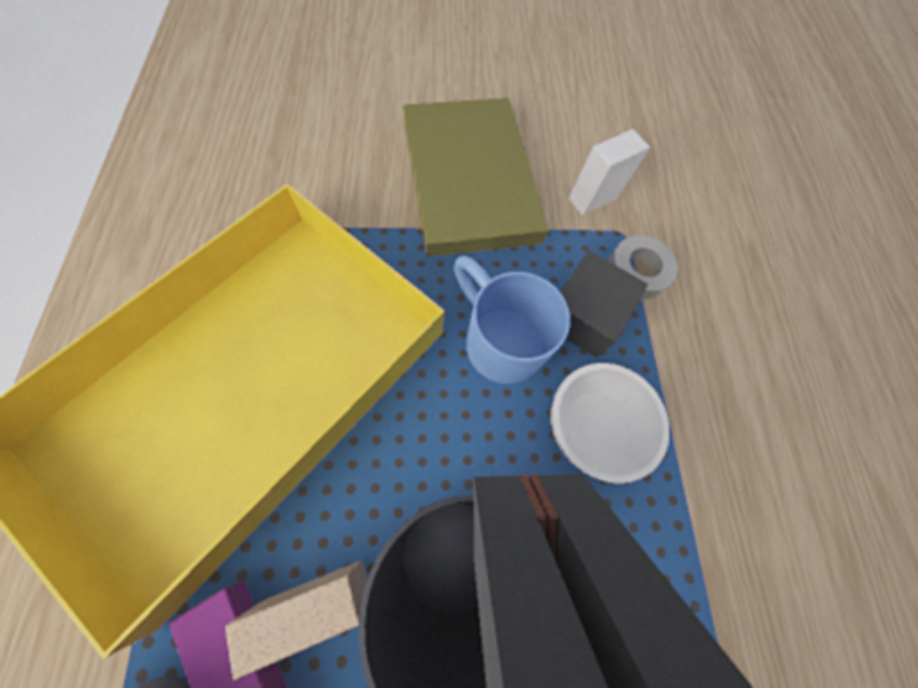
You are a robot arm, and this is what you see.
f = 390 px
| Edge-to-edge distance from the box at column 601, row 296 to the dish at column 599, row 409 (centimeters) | 1.4 |
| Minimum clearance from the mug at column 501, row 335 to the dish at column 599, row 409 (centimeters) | 2.1 |
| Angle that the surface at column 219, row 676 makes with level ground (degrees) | 0 |
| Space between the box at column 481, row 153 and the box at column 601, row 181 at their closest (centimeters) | 4.1 |
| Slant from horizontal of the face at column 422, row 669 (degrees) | 88 |
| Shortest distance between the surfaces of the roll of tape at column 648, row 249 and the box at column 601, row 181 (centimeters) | 5.0 |
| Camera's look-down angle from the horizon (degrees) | 69 |
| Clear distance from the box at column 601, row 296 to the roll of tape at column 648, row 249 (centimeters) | 0.9 |
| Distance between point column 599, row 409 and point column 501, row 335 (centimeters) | 10.3 |
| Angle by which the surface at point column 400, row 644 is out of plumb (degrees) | 2 |
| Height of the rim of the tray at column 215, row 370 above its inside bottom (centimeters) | 4.4 |
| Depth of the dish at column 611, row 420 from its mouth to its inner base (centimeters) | 2.5 |
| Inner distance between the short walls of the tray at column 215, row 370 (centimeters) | 28.2 |
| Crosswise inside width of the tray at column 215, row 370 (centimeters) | 17.4 |
